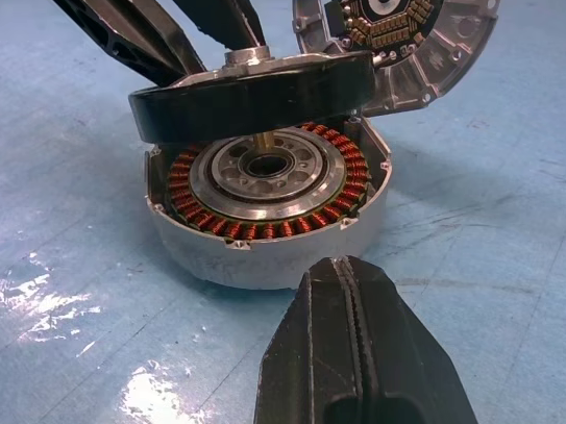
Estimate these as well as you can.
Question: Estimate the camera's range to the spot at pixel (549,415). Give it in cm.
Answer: ~11.9 centimeters

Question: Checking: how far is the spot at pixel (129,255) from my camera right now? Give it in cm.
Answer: ~17.0 centimeters

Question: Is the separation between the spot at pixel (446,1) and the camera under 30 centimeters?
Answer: Yep

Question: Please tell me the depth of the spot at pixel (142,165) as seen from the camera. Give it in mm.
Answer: ~214 millimeters

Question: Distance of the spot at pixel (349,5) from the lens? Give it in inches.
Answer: ~6.7 inches

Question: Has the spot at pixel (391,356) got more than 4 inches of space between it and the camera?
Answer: Nope

